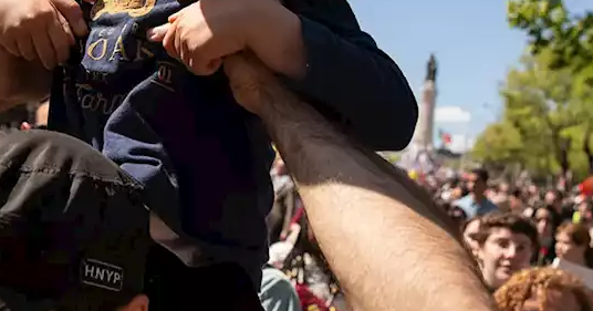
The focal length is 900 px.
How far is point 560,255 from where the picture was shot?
262 inches

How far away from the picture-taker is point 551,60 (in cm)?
2107

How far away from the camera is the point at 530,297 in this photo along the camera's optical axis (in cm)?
406

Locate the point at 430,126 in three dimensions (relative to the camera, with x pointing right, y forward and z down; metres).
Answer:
(6.55, 46.81, -1.49)

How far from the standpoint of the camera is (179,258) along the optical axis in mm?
1211

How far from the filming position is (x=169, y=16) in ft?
4.08

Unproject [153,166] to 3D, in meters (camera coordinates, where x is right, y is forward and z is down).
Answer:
(-0.19, 1.17, 0.01)

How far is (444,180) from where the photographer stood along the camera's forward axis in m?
27.7

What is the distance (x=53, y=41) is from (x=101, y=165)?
332 millimetres

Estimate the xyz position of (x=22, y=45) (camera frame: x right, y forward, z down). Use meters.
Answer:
(-0.40, 1.27, -0.16)

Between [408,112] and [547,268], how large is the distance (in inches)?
126

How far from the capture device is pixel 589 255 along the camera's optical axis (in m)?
6.92

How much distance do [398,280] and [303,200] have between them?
0.61 feet

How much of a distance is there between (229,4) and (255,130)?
227 millimetres

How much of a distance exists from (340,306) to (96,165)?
15.2 ft

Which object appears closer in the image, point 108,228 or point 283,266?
point 108,228

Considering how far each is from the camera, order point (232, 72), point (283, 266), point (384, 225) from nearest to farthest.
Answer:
point (384, 225) < point (232, 72) < point (283, 266)

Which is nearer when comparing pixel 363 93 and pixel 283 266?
pixel 363 93

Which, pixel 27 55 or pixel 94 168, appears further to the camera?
pixel 27 55

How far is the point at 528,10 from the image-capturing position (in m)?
20.8

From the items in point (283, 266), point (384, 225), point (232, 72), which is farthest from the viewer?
point (283, 266)

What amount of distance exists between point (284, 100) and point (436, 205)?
22cm

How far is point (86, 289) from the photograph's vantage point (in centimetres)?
99
